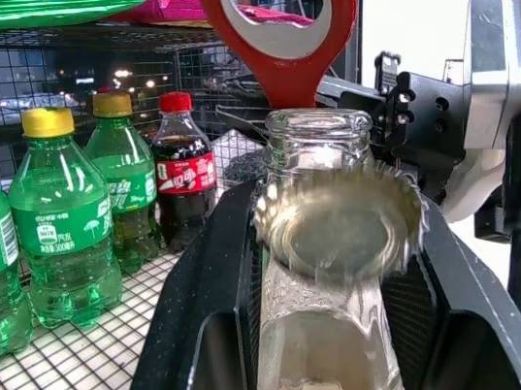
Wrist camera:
Is the silver cap @ (341, 227) too wide to fit in a gripper that opens to 80 mm? Write 1 for yes and 0 for no.
Answer:
0
Depth check: is the silver cap @ (341, 227) closer to or farther from the camera than the dark cola bottle is? Answer closer or farther.
Answer:
closer
Which lateral direction should the silver cap @ (341, 227) be displaced in so that it is horizontally centred in the frame, the camera remaining stationary?
Answer:
left
vertically in the picture, does the silver cap @ (341, 227) go down or up to reach the dark cola bottle?
Answer:
up
